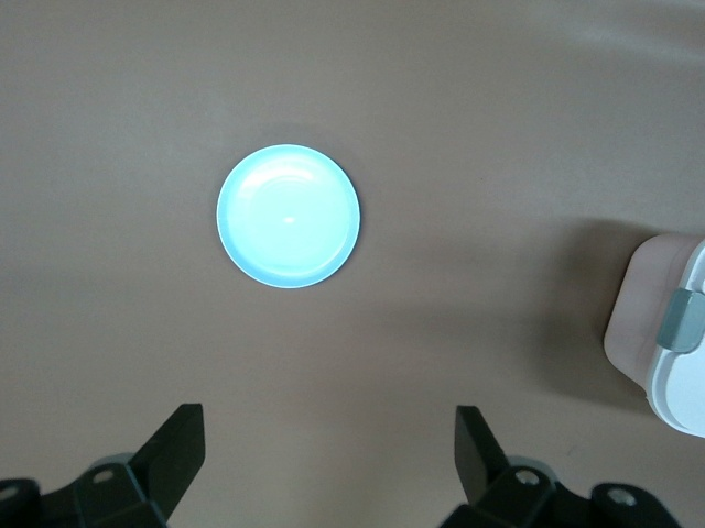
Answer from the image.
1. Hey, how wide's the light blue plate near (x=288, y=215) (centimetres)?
About 18.4 centimetres.
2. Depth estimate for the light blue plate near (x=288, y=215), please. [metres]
About 0.564 metres.
